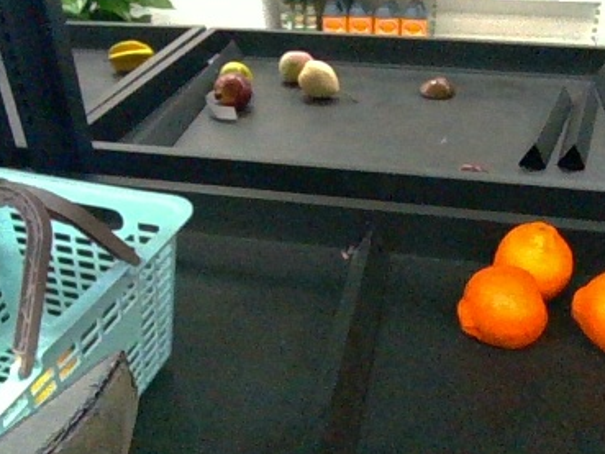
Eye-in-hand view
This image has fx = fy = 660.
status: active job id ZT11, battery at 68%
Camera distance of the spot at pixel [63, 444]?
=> 8.1 cm.
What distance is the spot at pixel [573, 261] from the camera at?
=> 75.7 cm.
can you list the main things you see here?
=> oranges, other fruit, a basket, black display shelves, orange bottles
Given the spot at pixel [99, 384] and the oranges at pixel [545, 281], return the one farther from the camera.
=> The oranges at pixel [545, 281].
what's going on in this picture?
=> it shows a mostly empty black produce display with a few pieces of fruit on it and a teal plastic basket on the left.
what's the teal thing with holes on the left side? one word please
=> basket
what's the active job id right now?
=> the active job id is ZT11.
